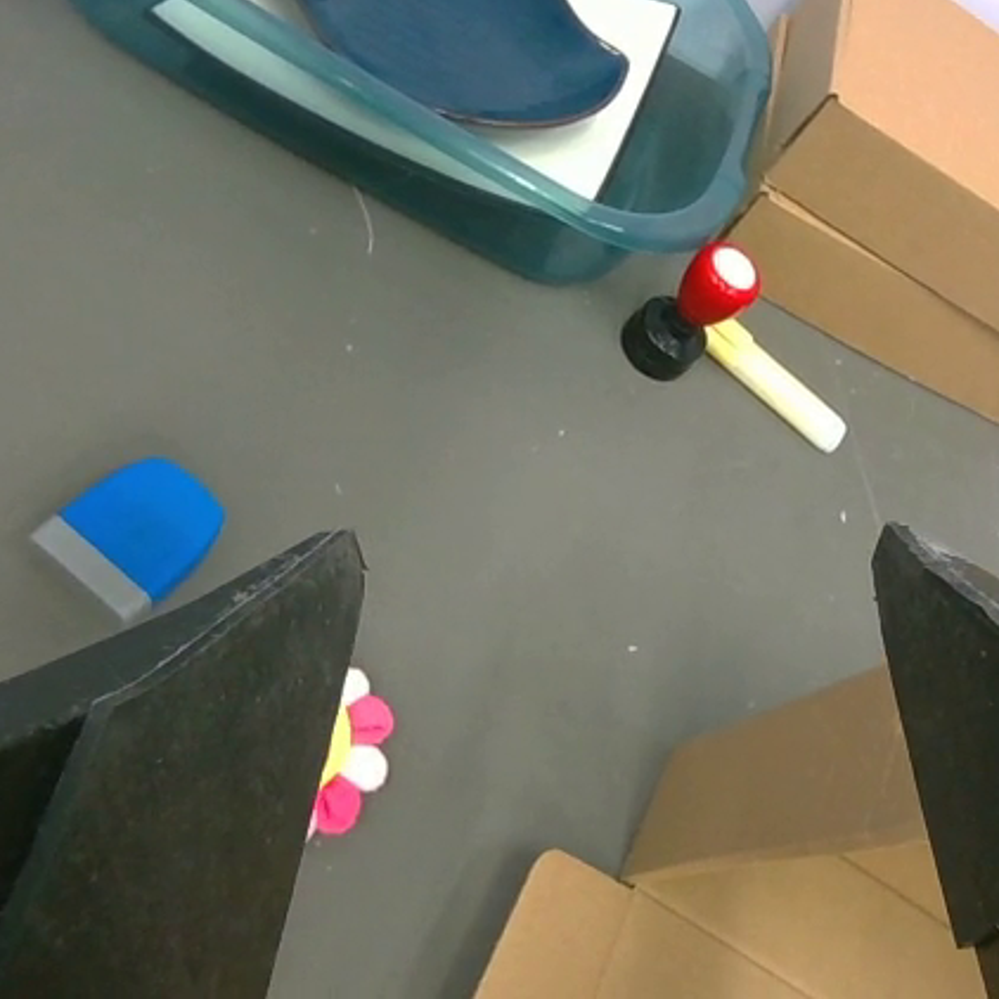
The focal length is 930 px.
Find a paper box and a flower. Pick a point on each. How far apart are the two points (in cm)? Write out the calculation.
Paper box: at (931, 140), depth ≈ 48.3 cm
Flower: at (356, 763), depth ≈ 32.1 cm
Offset across the image ≈ 37.2 cm
Depth offset = 48.3 - 32.1 = 16.2 cm
Total distance = √(offset across the image² + depth offset²) = √(37.2² + 16.2²) = 40.6 cm
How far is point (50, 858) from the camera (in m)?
0.07
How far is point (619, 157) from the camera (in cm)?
47.5
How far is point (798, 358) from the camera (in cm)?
54.8
